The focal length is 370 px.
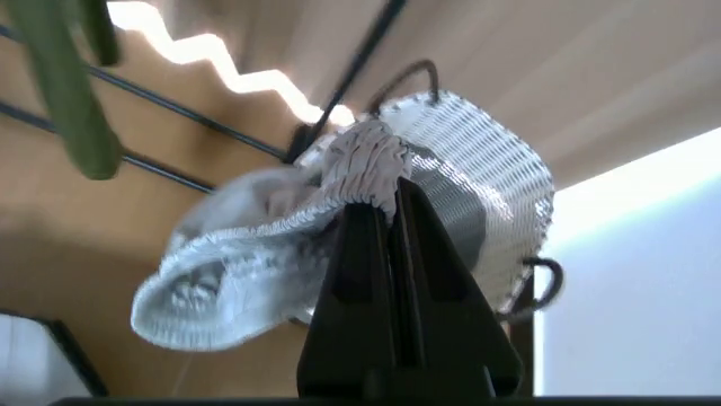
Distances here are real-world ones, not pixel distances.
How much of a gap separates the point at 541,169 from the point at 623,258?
0.40 m

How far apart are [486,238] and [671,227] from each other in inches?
16.84

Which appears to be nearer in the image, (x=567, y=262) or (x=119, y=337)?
(x=119, y=337)

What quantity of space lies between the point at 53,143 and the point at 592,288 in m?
1.21

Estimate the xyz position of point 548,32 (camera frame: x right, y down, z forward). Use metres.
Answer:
(0.343, -0.317, 0.656)

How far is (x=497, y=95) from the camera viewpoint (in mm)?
811

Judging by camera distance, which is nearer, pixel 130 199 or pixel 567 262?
pixel 130 199

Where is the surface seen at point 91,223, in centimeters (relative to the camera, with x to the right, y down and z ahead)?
(-51.2, 3.3, 69.1)

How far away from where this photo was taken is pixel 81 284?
2.165 ft

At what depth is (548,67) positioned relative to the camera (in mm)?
717

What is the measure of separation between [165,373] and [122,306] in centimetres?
14.9

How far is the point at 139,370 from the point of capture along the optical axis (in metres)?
0.66

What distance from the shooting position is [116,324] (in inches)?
26.23

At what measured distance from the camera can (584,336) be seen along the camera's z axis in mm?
850

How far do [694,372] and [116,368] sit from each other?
104.7 cm

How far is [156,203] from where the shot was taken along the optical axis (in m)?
0.75

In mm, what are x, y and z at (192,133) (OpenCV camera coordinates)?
(-383, -167, 833)

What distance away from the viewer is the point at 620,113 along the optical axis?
0.77 m

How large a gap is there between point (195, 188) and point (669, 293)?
3.320ft

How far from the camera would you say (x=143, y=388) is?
65.0 cm

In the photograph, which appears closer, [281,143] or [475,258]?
[475,258]
